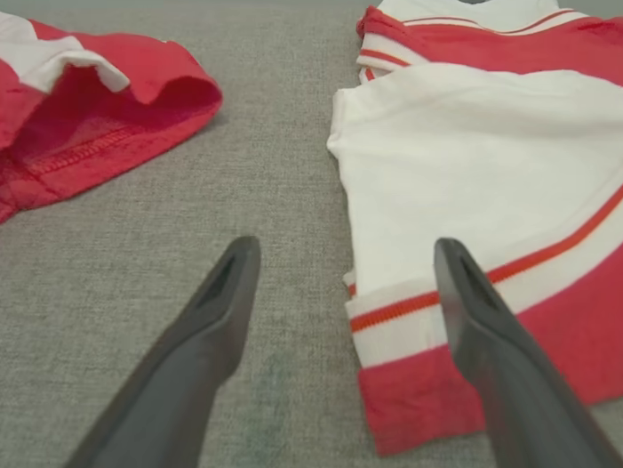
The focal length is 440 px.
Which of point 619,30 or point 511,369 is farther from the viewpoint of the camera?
point 619,30

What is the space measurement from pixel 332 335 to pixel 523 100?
0.119 meters

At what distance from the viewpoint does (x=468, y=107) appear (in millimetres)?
172

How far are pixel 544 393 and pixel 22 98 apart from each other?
18.7 centimetres

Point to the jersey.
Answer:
[610, 189]

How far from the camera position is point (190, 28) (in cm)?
29.5

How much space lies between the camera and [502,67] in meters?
0.229

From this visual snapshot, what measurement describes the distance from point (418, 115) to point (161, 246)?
4.53 inches

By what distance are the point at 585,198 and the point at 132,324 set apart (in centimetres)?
16.0

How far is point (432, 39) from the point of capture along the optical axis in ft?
0.812

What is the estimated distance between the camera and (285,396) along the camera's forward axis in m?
0.127

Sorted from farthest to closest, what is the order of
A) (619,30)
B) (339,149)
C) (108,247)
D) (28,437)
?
1. (619,30)
2. (339,149)
3. (108,247)
4. (28,437)

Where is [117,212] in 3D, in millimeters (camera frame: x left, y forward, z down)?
(76, 174, -9)

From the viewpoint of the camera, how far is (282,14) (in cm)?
31.3

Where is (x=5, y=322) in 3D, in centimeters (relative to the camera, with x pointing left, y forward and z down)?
(10.0, 14.6, 2.9)

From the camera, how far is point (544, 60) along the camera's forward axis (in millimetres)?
237

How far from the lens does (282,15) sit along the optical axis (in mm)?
310

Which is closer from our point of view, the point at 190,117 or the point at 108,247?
the point at 108,247

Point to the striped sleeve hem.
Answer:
(404, 318)
